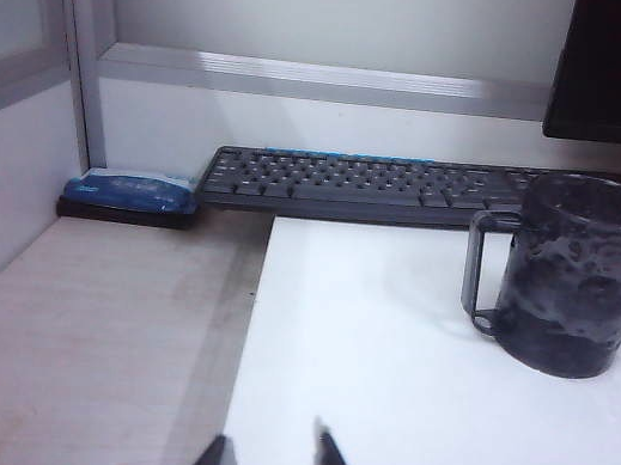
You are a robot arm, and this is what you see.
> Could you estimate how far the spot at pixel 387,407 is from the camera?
About 27.7 centimeters.
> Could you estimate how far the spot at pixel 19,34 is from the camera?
About 45.3 centimeters.
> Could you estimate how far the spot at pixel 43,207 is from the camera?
About 51.1 centimeters.
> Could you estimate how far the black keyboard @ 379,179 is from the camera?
About 50.9 centimeters.
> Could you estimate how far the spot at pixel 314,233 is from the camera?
About 44.6 centimeters.
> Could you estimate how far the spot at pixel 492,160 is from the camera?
About 58.4 centimeters.
